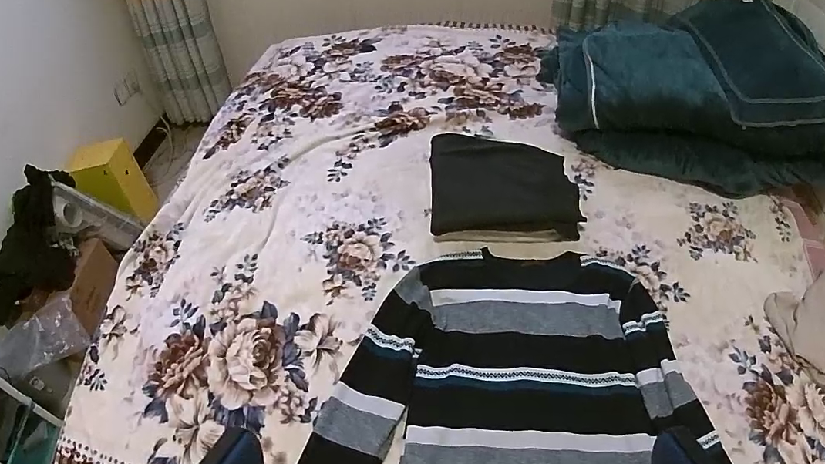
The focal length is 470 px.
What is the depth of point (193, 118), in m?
2.19
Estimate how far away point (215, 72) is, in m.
1.99
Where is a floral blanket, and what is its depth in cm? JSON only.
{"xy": [247, 294], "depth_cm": 87.1}
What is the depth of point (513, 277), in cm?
89.4
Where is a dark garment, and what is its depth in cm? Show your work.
Pixel: (483, 183)
Edges: (432, 184), (577, 189)
Apparent span = √((577 − 432)² + (189 − 184)²) = 145 px
Physical span ≈ 31.0 cm
Depth = focal length × physical span ÷ apparent span = 470 × 31.0 ÷ 145 = 100.5 cm
